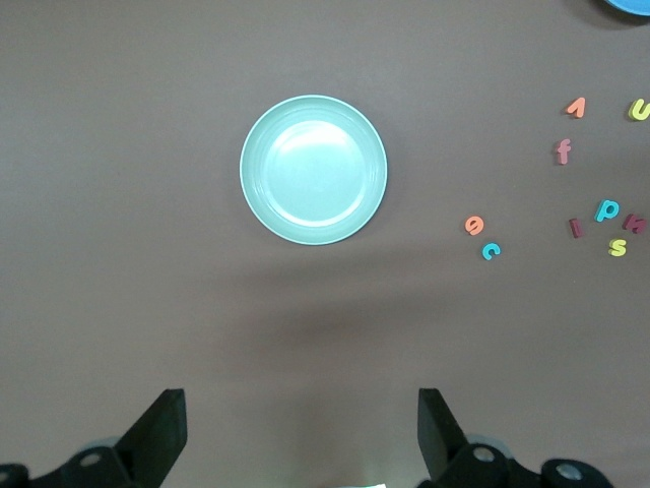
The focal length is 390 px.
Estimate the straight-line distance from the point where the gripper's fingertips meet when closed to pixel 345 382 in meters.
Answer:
0.47

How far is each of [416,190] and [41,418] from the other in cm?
69.6

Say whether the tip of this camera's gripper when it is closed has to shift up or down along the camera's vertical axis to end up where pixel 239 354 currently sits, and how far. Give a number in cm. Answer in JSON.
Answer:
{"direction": "down", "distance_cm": 10.1}

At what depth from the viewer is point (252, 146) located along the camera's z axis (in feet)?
1.73

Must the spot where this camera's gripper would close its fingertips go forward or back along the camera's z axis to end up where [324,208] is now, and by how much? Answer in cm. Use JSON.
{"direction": "forward", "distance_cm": 38.9}

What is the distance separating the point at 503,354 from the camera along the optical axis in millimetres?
598

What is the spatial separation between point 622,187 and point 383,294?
1.198 ft

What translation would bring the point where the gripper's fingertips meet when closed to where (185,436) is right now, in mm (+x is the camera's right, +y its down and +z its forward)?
(-47, 14, -6)

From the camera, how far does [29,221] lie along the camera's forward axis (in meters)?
0.57

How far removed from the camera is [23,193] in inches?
22.19

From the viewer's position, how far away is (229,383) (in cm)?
61.6

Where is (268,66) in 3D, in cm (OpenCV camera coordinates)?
(-8.0, -24.3, 52.4)

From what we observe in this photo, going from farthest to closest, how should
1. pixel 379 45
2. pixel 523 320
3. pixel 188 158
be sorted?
pixel 523 320 → pixel 188 158 → pixel 379 45

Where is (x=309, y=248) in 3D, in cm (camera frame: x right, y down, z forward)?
(-2.7, 0.0, 57.2)

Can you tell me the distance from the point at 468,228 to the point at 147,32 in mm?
511

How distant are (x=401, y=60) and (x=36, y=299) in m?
0.64

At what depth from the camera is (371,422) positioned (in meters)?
0.62

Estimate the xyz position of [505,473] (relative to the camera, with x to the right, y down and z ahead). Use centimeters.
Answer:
(4.4, 5.6, 9.8)

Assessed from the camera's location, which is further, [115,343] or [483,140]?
[115,343]

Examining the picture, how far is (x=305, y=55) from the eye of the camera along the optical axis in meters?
0.52

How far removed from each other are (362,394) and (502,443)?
0.24 m

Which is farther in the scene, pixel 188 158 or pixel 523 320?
pixel 523 320

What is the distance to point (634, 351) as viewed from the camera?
592mm

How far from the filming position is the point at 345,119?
0.52 m

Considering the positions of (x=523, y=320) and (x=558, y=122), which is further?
(x=523, y=320)

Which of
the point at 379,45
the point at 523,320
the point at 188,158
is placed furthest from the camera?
the point at 523,320

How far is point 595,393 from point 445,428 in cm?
64.3
